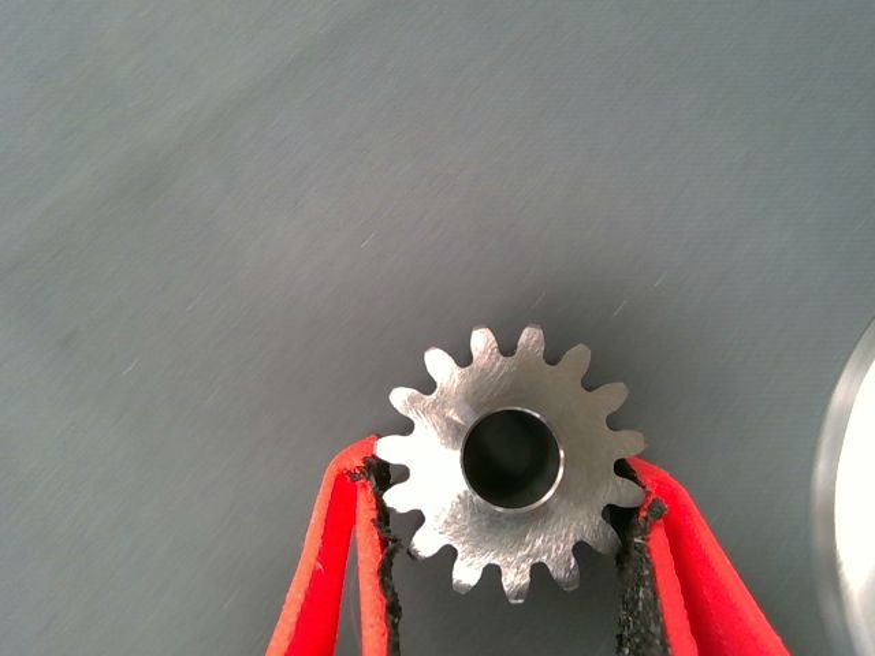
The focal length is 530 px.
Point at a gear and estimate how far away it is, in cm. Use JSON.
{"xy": [512, 532], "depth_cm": 7.9}
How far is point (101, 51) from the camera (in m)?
0.116
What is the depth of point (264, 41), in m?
0.117
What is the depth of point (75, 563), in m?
0.104
